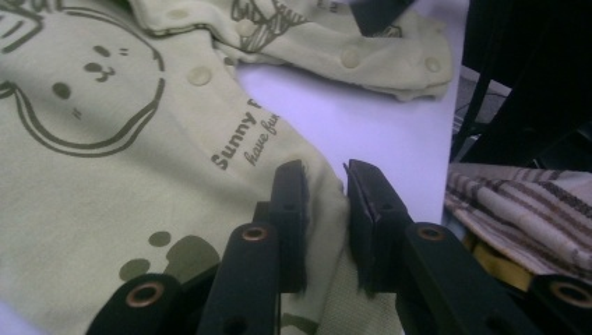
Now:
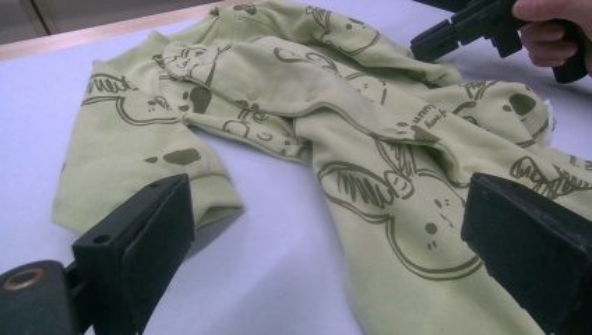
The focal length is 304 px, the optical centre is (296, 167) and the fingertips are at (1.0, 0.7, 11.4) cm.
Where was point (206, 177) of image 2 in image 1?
out of view
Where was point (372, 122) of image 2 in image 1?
out of view
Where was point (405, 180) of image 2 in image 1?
[23, 18]
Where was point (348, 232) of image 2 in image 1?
out of view
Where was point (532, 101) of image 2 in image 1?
out of view
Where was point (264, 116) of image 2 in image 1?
out of view
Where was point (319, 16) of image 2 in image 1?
out of view
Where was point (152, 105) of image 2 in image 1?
out of view
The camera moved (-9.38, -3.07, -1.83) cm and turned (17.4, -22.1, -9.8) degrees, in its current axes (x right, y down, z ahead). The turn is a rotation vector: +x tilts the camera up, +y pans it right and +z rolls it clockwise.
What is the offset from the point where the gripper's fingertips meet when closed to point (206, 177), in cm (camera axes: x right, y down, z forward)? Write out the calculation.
Match in image 1: out of view, so can't triangulate
Depth by eye ≈ 16.2 cm
Right of the camera = (x − centre x) × depth / focal length = (206 − 296) × 16.2 / 304 = -4.8 cm
Down from the camera = (y − centre y) × depth / focal length = (177 − 167) × 16.2 / 304 = 0.5 cm
Offset = (right, down, depth) − fingertips = (-4.8, 0.5, 16.2) − (1.0, 0.7, 11.4) = (-5.8, -0.2, 4.8) cm
Between the fingers? no
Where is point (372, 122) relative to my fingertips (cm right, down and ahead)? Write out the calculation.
Match in image 1: out of view, so can't triangulate
Depth by eye ≈ 17.4 cm
Right of the camera = (x − centre x) × depth / focal length = (372 − 296) × 17.4 / 304 = 4.3 cm
Down from the camera = (y − centre y) × depth / focal length = (122 − 167) × 17.4 / 304 = -2.6 cm
Offset = (right, down, depth) − fingertips = (4.3, -2.6, 17.4) − (1.0, 0.7, 11.4) = (3.3, -3.3, 6.0) cm
Between the fingers? no
